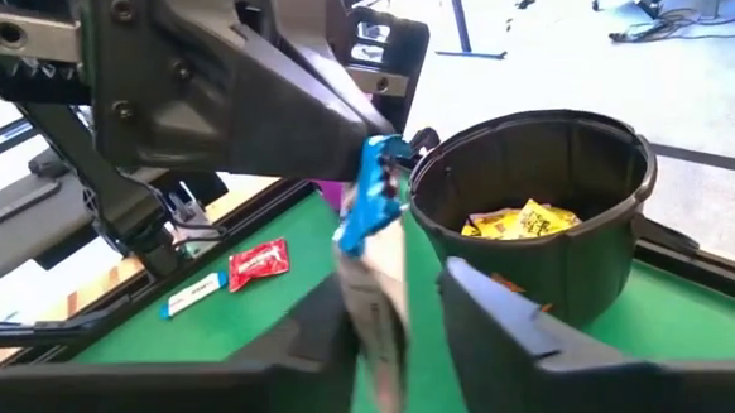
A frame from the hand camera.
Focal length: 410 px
The estimated distance from the point at (200,58) to the white-and-blue bar at pixel (375,249) is 72 millimetres.
From where the picture was taken, the white-and-blue bar at pixel (375,249) is about 69 millimetres away.
The point at (457,262) appears at a camera distance of 102 millimetres.
